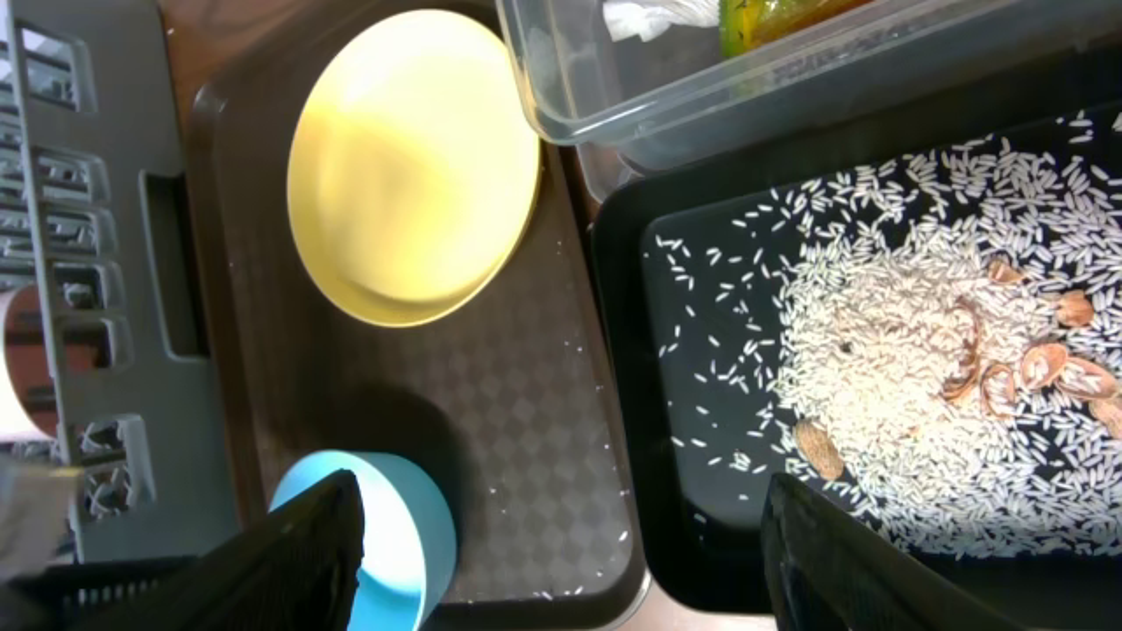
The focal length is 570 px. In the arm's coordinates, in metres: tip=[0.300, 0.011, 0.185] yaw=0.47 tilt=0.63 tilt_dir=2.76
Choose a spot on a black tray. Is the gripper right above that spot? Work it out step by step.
Black tray: pixel (703, 554)
Where the gripper would land: (733, 400)
Error right in the picture ~ -0.014 m
Error up in the picture ~ -0.076 m
Picture right, in the arm's axes = (cos(yaw), sin(yaw)) = (cos(0.47), sin(0.47)) = (0.892, 0.453)
Picture up, in the arm's axes = (-sin(yaw), cos(yaw)) = (-0.453, 0.892)
Move = error right * picture right + error up * picture up = -0.014 * (0.892, 0.453) + (-0.076) * (-0.453, 0.892) = (0.022, -0.074) m
Target = tip + move = (0.300, 0.011) + (0.022, -0.074) = (0.322, -0.063) m
Length of the move = sqrt(0.022**2 + (-0.074)**2) = 0.077 m
Lined up (within 0.02 m)? 0.077 >= 0.02, so no
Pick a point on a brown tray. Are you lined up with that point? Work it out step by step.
Brown tray: pixel (474, 393)
Where the gripper would land: (733, 400)
Error right in the picture ~ -0.145 m
Error up in the picture ~ -0.005 m
Picture right, in the arm's axes = (cos(yaw), sin(yaw)) = (cos(0.47), sin(0.47)) = (0.892, 0.453)
Picture up, in the arm's axes = (-sin(yaw), cos(yaw)) = (-0.453, 0.892)
Move = error right * picture right + error up * picture up = -0.145 * (0.892, 0.453) + (-0.005) * (-0.453, 0.892) = (-0.127, -0.070) m
Target = tip + move = (0.300, 0.011) + (-0.127, -0.070) = (0.173, -0.059) m
Length of the move = sqrt((-0.127)**2 + (-0.070)**2) = 0.145 m
Lined up (within 0.02 m)? 0.145 >= 0.02, so no
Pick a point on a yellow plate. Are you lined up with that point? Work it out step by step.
Yellow plate: pixel (414, 156)
Where the gripper would land: (733, 400)
Error right in the picture ~ -0.189 m
Error up in the picture ~ 0.138 m
Picture right, in the arm's axes = (cos(yaw), sin(yaw)) = (cos(0.47), sin(0.47)) = (0.892, 0.453)
Picture up, in the arm's axes = (-sin(yaw), cos(yaw)) = (-0.453, 0.892)
Move = error right * picture right + error up * picture up = -0.189 * (0.892, 0.453) + 0.138 * (-0.453, 0.892) = (-0.231, 0.037) m
Target = tip + move = (0.300, 0.011) + (-0.231, 0.037) = (0.069, 0.048) m
Length of the move = sqrt((-0.231)**2 + 0.037**2) = 0.234 m
Lined up (within 0.02 m)? 0.234 >= 0.02, so no
